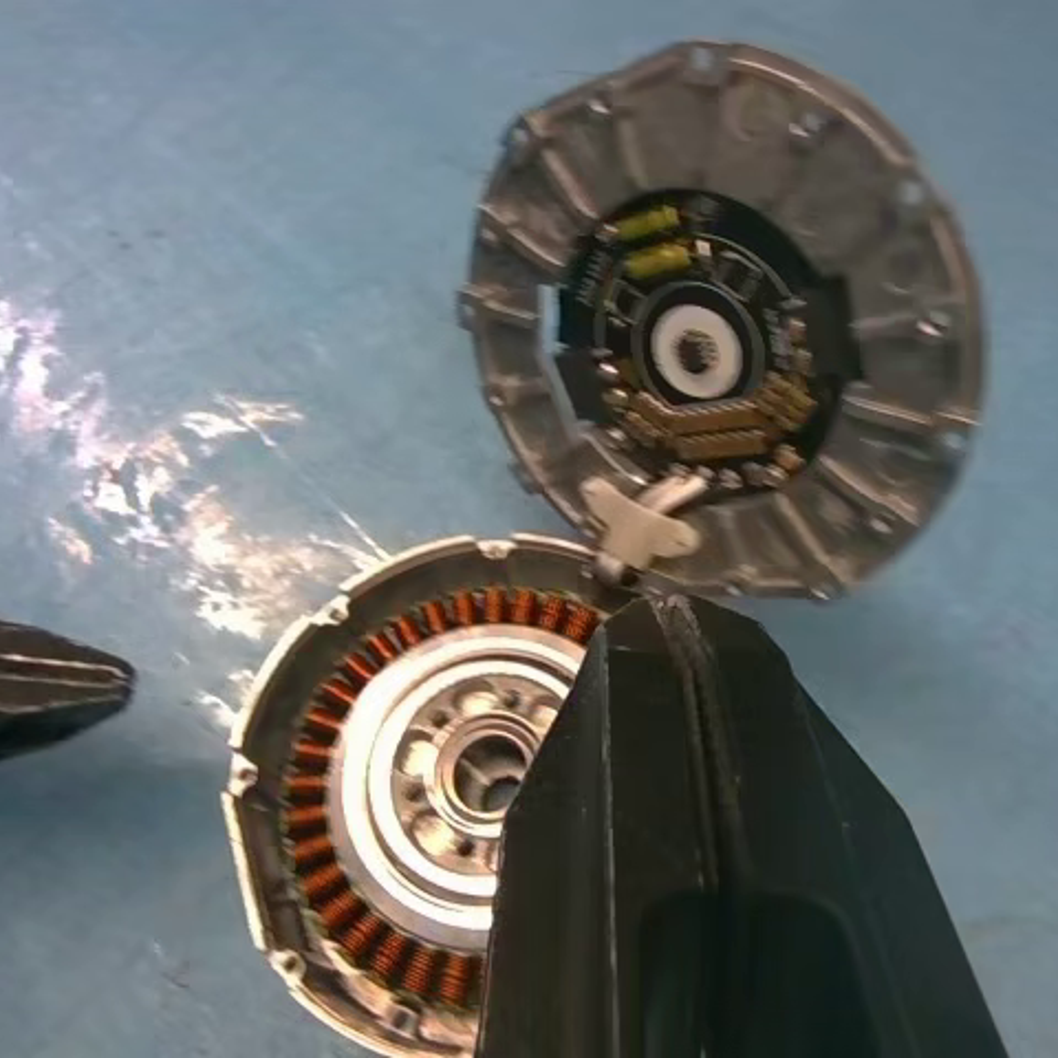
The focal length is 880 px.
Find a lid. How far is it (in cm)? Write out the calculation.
Pixel: (721, 296)
Endpoints: (619, 71), (841, 592)
Apparent span = √((841 - 619)² + (592 - 71)²) = 566 px
Actual span ≈ 9.1 cm
Depth = focal length · actual span / apparent span = 880 · 9.1 / 566 = 14.1 cm
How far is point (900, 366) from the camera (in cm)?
13.0
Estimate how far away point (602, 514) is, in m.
0.17
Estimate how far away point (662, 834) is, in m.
0.06
